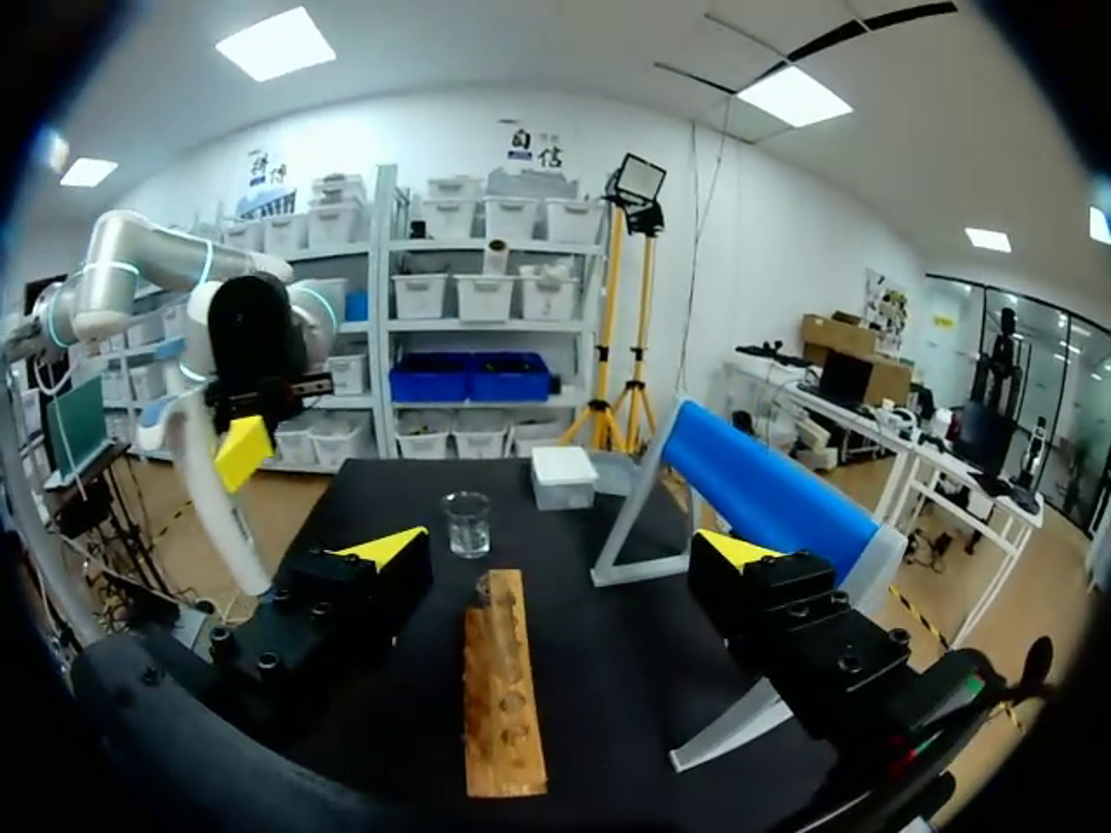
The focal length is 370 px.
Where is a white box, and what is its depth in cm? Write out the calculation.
Position in the image: (565, 478)
Endpoints: (532, 478), (598, 478)
Apparent size = 598 - 532 = 66 px
Physical size ≈ 11.4 cm
Distance = focal length * physical size / apparent size = 370 * 11.4 / 66 = 63.9 cm
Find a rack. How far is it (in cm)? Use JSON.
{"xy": [506, 696], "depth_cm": 22.0}
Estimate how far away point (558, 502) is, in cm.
63.1
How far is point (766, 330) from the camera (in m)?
2.73
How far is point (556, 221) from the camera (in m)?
1.71
